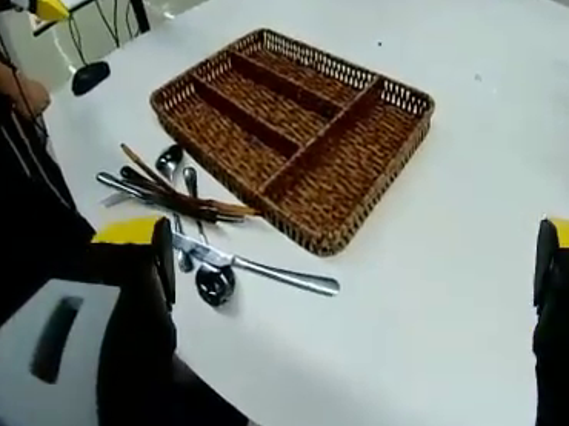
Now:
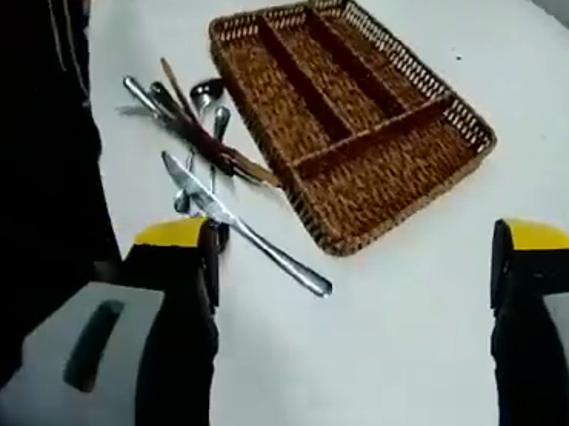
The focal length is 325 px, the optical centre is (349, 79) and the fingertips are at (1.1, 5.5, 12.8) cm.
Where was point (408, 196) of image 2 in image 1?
[372, 180]
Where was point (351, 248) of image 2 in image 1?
[337, 243]
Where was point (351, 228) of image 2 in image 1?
[332, 226]
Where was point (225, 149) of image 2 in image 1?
[202, 202]
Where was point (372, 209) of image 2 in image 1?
[345, 204]
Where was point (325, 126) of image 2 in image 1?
[278, 150]
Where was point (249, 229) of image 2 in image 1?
[248, 261]
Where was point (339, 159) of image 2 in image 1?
[299, 172]
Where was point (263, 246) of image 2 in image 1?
[265, 271]
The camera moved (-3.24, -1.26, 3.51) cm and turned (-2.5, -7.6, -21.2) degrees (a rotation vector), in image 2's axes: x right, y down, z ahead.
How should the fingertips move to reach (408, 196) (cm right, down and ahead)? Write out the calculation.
Same point in image 1: (372, 180)
Lens distortion: too large to triangulate
Depth by eye ~ 35.3 cm
Right of the camera ~ 6.7 cm
Down from the camera ~ 13.4 cm
Offset = (right, down, depth) - fingertips = (6.7, 13.4, 35.3) - (1.1, 5.5, 12.8) = (5.6, 7.9, 22.5) cm
Is that point where the fingertips would close? no
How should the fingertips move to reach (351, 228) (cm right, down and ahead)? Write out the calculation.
Same point in image 1: (332, 226)
Lens distortion: significant, but it mostly cancels in the depth
Without the rotation = (332, 226) rotated by (2.5, 7.6, 21.2) degrees = (326, 201)
Parallax in y = 201 - 228 = -27 px
Pixels from centre = 201 - 79 = 122 px
Depth = (focal length * move down - pixels from centre * move ahead) / parallax = (325 * (-1.26) - 122 * 3.51) / (-27) = (-409.5 - 428.22) / (-27) = -837.72 / (-27) = 31.0 cm
Right of the camera ~ 0.1 cm
Down from the camera ~ 15.3 cm
Offset = (right, down, depth) - fingertips = (0.1, 15.3, 31.0) - (1.1, 5.5, 12.8) = (-1.0, 9.8, 18.2) cm
Is that point where the fingertips would close? no
